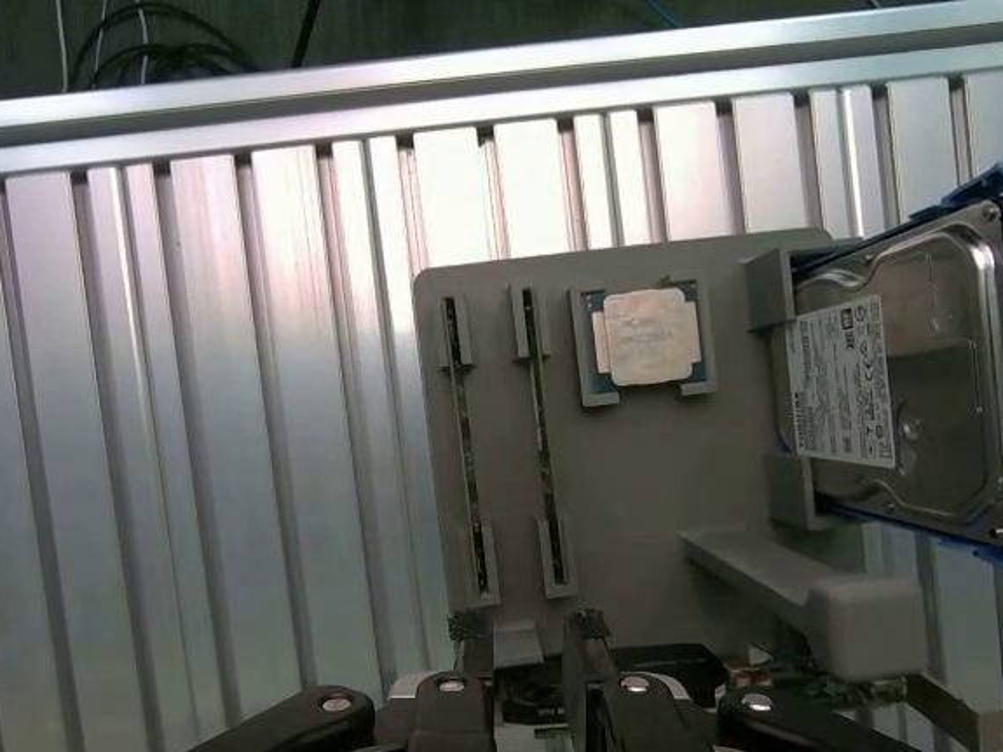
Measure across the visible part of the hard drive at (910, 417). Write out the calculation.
Actual span ≈ 10.1 cm
Edge pixels: (910, 227), (910, 524)
Apparent span = 524 - 227 = 297 px
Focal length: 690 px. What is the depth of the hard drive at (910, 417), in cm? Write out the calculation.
Distance from the camera = focal length × actual span / apparent span = 690 × 10.1 / 297 = 23.5 cm
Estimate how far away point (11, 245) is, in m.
0.34
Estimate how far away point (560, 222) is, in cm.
34.0
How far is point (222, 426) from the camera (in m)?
0.34
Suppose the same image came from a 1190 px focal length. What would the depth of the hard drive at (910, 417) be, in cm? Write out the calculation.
Distance from the camera = focal length × actual span / apparent span = 1190 × 10.1 / 297 = 40.5 cm
